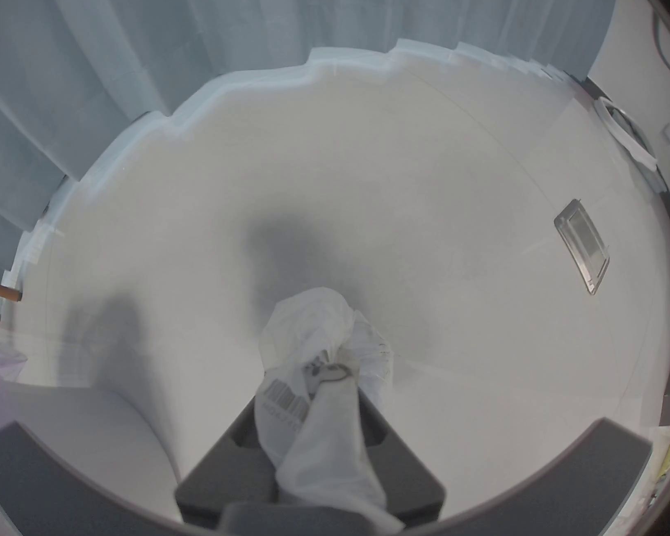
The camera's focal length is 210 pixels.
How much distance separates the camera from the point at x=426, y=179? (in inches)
8.5 inches
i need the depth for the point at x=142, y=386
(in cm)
14.4 centimetres
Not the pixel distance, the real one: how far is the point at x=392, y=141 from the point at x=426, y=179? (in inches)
2.7 inches
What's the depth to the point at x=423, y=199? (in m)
0.208 metres
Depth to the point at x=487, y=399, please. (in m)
0.149 metres
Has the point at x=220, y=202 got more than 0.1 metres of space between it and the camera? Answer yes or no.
Yes
